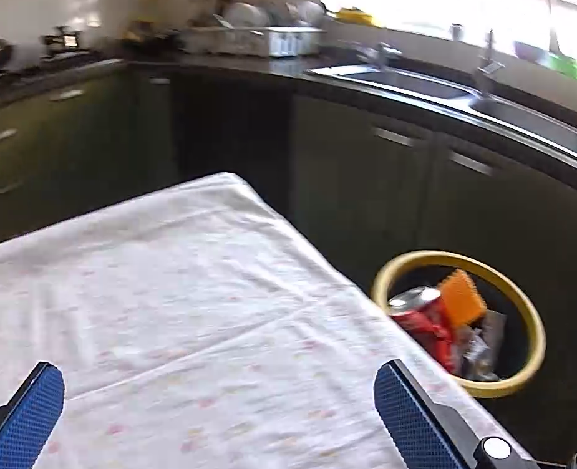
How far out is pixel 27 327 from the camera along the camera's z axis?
0.921 ft

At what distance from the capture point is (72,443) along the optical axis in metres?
0.199

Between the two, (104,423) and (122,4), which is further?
(122,4)

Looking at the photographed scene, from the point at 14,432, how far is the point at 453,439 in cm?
10.5

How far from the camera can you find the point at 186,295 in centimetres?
33.7

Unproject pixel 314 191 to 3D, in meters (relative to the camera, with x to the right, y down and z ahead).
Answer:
(0.070, -0.115, 1.023)

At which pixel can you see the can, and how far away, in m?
(421, 316), 0.369 m

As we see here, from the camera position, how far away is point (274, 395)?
0.839ft

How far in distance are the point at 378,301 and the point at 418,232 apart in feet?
1.578

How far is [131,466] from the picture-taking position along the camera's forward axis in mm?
195

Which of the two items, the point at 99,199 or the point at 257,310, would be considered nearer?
the point at 257,310

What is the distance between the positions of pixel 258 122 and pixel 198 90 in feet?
0.954

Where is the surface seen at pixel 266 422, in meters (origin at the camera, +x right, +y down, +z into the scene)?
(-0.011, 0.126, 0.236)

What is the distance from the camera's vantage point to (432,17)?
1.146 meters

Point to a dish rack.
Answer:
(268, 38)

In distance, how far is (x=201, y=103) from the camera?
120.7 centimetres

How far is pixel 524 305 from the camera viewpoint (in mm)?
420

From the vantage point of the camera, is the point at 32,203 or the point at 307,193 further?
the point at 32,203

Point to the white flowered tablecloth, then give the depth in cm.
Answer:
(156, 350), 27.9 cm

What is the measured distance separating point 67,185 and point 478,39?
1.671 metres
